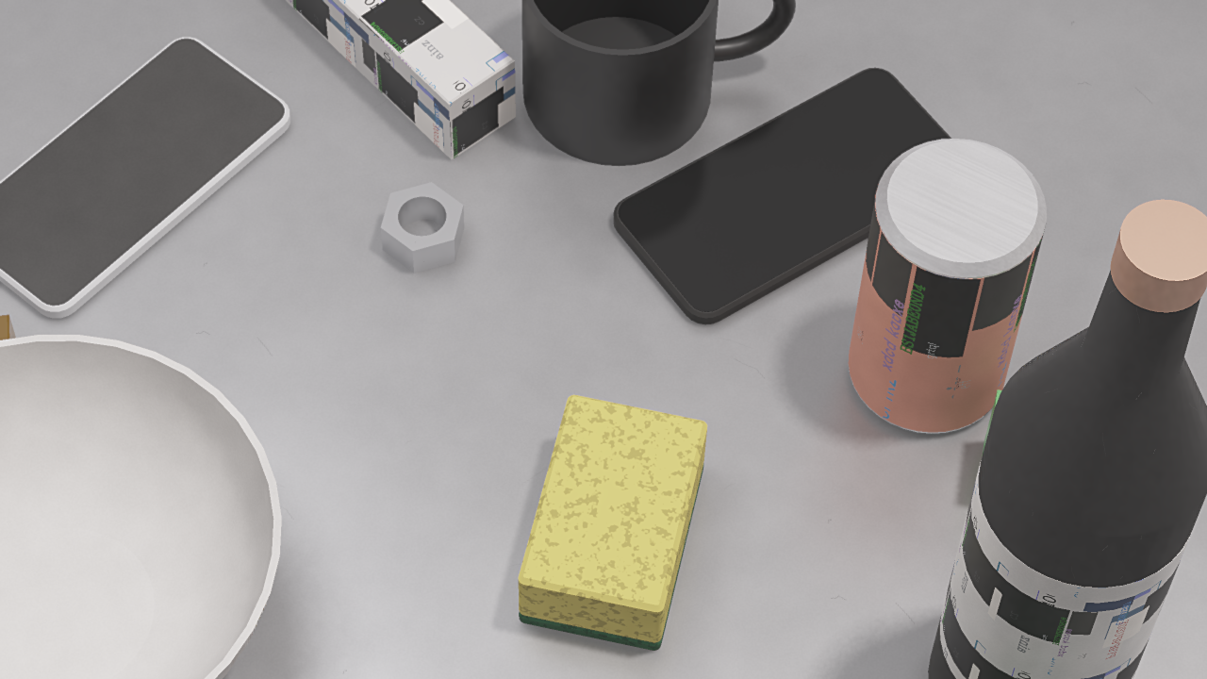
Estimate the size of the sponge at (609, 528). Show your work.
Actual size ≈ 9.4 cm
Endpoints: (584, 635), (638, 408)
Size in pixels = √((638 - 584)² + (635 - 408)²) = 233 px
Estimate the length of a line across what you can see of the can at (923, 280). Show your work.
Actual size ≈ 6.4 cm
Endpoints: (864, 266), (1024, 306)
Size in pixels = √((1024 - 864)² + (306 - 266)²) = 165 px
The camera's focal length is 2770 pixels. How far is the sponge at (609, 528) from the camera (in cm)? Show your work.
Distance from the camera = focal length · actual size / size in pixels = 2770 · 9.4 / 233 = 111.8 cm
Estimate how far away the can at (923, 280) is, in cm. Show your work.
Distance from the camera = focal length · actual size / size in pixels = 2770 · 6.4 / 165 = 107.4 cm
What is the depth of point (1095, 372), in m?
0.88
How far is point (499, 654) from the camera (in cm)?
108.8
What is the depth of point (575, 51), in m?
1.16
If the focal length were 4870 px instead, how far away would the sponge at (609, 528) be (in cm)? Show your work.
Distance from the camera = focal length · actual size / size in pixels = 4870 · 9.4 / 233 = 196.5 cm
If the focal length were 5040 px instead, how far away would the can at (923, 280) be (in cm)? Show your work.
Distance from the camera = focal length · actual size / size in pixels = 5040 · 6.4 / 165 = 195.5 cm
